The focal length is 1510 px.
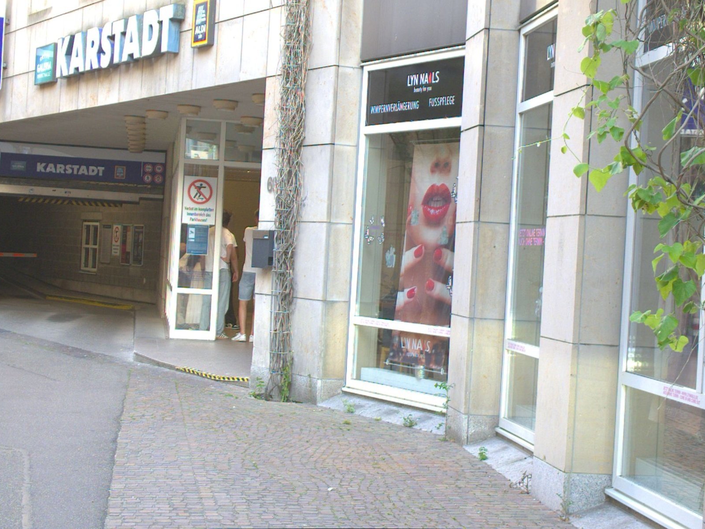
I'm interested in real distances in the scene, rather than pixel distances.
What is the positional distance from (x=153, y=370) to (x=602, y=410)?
9.51 metres

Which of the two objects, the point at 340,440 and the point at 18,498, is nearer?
the point at 18,498

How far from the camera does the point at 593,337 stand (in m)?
8.76

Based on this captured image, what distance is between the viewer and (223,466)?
1030 centimetres

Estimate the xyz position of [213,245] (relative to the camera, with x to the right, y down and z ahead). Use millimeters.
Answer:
(-1949, -265, 21160)

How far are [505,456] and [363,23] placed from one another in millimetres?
5059

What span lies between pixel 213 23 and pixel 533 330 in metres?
6.94

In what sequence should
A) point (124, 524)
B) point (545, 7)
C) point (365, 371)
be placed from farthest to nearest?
1. point (365, 371)
2. point (545, 7)
3. point (124, 524)

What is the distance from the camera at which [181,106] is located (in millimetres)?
19564

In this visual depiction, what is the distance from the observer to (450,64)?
13.3m

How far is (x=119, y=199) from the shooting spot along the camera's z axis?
28860 mm

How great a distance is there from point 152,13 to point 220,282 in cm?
434

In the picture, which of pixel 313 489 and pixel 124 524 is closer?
pixel 124 524

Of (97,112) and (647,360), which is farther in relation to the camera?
(97,112)

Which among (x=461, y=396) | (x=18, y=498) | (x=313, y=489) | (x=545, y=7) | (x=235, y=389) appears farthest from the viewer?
(x=235, y=389)

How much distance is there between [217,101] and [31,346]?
14.3 feet

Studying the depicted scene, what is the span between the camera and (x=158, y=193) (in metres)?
28.9

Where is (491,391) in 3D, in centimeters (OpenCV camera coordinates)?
(108, 98, 1174)

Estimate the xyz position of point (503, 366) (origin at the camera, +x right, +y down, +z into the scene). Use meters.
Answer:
(1.17, 0.78, 11.73)

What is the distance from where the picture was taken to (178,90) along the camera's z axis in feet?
59.4

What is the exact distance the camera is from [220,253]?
2120cm

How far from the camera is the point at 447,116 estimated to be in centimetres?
1339

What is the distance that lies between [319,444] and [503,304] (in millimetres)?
1781
